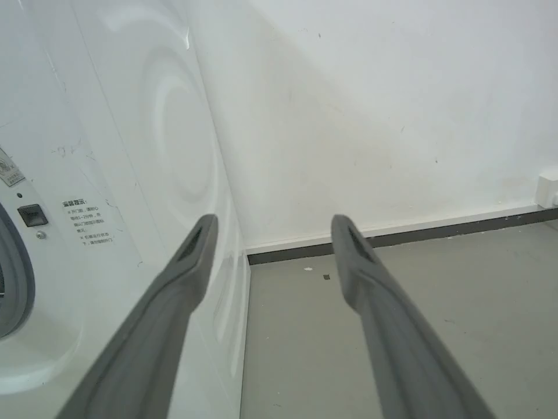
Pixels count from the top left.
1. For the socket @ 557,186 and the surface at 534,384, how much farther from the camera is the first? (Unit: meters)
Approximately 0.281 m.
2. Tell me which of the white wall @ 421,117 and the surface at 421,17 sits nearer to the lens.
The surface at 421,17.
3. Which is closer to the camera if you compare the surface at 69,329 and the surface at 403,275?
The surface at 69,329.
4. Estimate the camera's range to the surface at 67,240. (Unit: meters)
Approximately 0.258 m.
